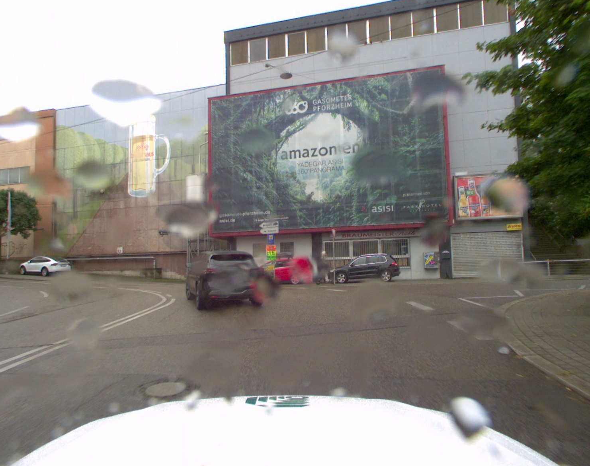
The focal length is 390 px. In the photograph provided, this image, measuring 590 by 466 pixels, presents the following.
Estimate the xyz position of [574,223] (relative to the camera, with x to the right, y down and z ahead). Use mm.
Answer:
(18989, -636, 27700)

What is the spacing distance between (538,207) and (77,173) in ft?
142

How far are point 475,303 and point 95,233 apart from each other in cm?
3811

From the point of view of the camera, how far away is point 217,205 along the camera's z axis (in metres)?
27.1

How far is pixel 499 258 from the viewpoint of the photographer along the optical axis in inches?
964

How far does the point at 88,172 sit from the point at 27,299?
2925cm

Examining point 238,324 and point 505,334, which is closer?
point 505,334

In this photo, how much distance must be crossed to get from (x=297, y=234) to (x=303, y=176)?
3.90 meters

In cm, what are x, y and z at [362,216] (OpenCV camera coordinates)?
(424, -104, 2510)

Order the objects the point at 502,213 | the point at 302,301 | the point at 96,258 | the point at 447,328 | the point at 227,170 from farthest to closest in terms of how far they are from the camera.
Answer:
the point at 96,258 → the point at 227,170 → the point at 502,213 → the point at 302,301 → the point at 447,328

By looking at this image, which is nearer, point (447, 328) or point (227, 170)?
point (447, 328)

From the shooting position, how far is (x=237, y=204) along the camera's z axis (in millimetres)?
26791

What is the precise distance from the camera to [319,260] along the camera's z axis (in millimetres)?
22512

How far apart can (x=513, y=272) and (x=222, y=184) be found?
19498 mm

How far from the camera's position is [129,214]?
125 feet

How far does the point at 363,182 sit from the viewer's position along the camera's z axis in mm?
25328

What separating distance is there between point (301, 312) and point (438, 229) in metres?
18.4

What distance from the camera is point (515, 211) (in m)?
24.2

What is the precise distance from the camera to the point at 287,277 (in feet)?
80.6

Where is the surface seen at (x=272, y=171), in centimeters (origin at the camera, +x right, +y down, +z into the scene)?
(-164, -412, 2652)

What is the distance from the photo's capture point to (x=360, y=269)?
2339 centimetres

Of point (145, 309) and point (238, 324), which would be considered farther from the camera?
point (145, 309)

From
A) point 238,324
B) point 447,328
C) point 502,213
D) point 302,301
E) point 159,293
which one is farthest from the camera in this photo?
point 502,213
